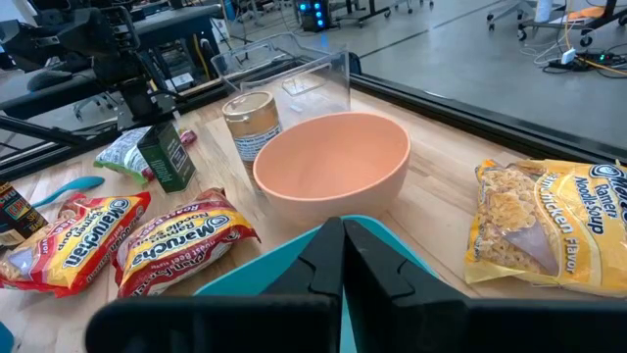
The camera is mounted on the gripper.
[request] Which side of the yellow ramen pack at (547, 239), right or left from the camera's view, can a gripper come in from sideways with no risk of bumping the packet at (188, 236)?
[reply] right
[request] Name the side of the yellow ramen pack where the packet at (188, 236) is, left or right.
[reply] left
